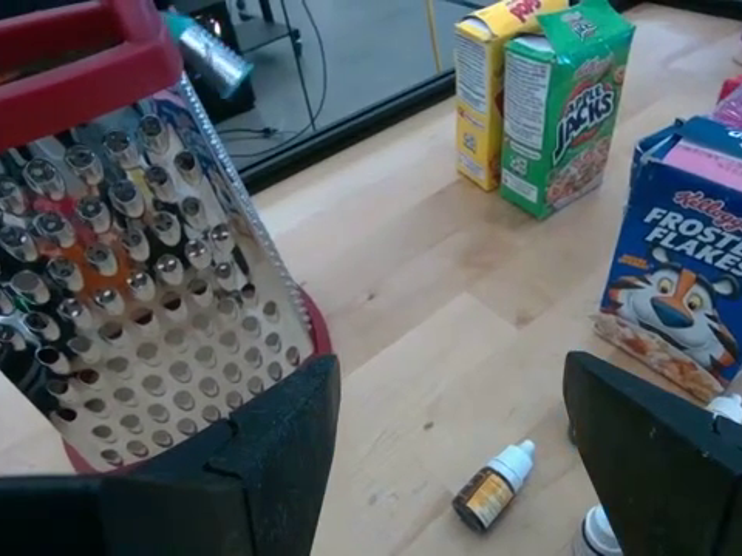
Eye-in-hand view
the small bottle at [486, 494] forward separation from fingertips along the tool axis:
7.7 centimeters
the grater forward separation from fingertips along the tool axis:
7.6 centimeters
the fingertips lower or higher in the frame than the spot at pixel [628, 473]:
higher
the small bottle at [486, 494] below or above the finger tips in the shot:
below
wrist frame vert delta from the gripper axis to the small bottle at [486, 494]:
10.6 centimeters down
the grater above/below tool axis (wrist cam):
1.0 centimeters up
